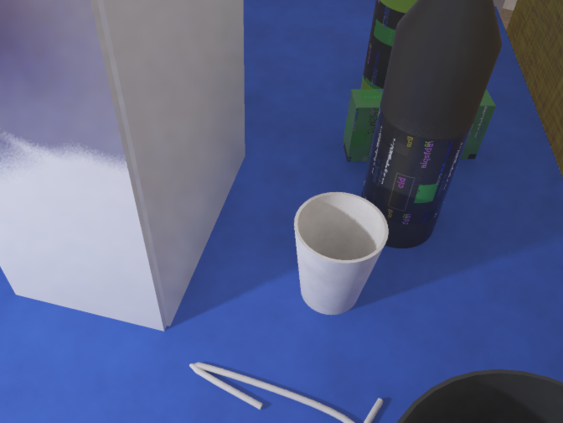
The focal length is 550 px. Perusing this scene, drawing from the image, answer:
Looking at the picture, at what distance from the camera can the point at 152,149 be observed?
39.7 centimetres

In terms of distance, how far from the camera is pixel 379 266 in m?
0.588

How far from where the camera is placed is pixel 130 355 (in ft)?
1.661

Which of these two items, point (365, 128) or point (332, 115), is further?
point (332, 115)

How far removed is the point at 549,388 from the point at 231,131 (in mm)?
391

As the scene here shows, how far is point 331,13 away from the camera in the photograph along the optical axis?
0.960 metres

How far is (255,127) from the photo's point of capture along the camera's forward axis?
738 millimetres

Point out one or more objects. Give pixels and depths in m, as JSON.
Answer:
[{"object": "cup", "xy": [339, 238], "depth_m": 0.553}]

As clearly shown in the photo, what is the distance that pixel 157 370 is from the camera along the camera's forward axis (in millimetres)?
497

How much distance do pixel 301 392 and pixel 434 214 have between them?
0.231 meters

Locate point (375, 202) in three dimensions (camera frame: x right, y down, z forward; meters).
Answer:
(0.099, -0.009, 0.578)

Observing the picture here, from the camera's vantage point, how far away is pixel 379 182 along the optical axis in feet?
1.827

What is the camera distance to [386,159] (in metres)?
0.532

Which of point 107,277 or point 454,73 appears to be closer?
point 454,73

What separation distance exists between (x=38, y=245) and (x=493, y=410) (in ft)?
1.295

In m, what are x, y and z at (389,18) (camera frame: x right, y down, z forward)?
(0.131, -0.233, 0.664)

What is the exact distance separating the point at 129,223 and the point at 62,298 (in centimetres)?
16.6
